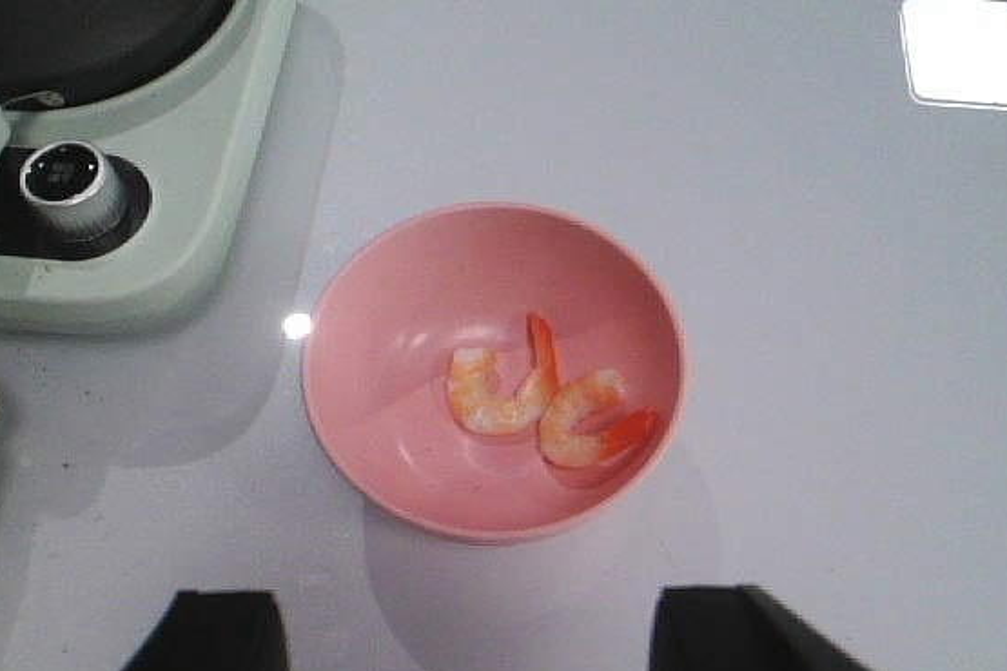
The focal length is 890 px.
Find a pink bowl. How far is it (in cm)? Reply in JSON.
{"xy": [456, 280], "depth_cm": 35.5}
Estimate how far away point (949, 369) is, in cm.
37.1
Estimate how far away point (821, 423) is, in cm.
36.2
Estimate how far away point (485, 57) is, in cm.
45.7
